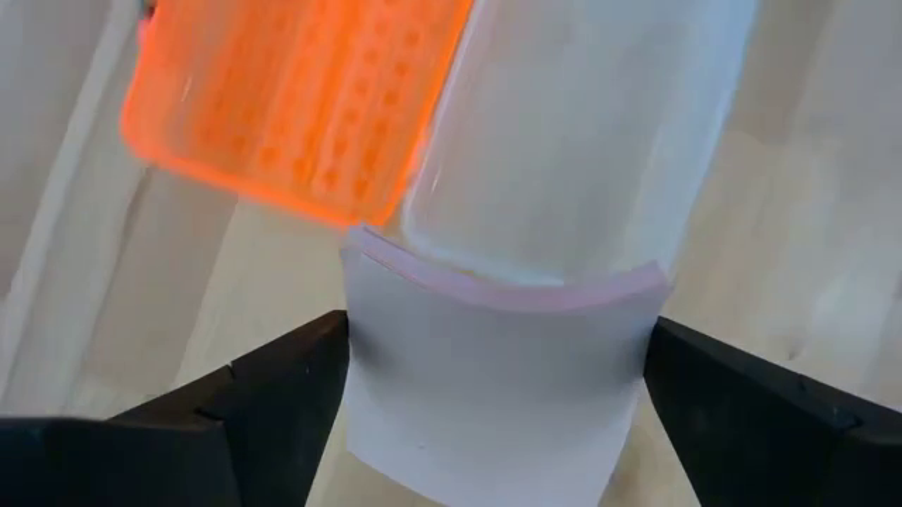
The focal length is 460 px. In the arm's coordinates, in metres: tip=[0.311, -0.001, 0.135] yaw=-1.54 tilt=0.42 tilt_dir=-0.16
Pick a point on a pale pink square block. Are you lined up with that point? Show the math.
Pale pink square block: pixel (493, 380)
Where the gripper would land: (497, 337)
Error right in the image ≈ -0.002 m
Error up in the image ≈ -0.009 m
Image right, in the arm's axes = (cos(yaw), sin(yaw)) = (cos(-1.54), sin(-1.54)) = (0.031, -1.000)
Image up, in the arm's axes = (-sin(yaw), cos(yaw)) = (1.000, 0.031)
Move = error right * image right + error up * image up = -0.002 * (0.031, -1.000) + (-0.009) * (1.000, 0.031) = (-0.009, 0.002) m
New position = tip + move = (0.311, -0.001) + (-0.009, 0.002) = (0.302, 0.001) m
Length of the move = sqrt((-0.009)^2 + 0.002^2) = 0.009 m
Lined up (within 0.02 m)? 0.009 < 0.02, so yes
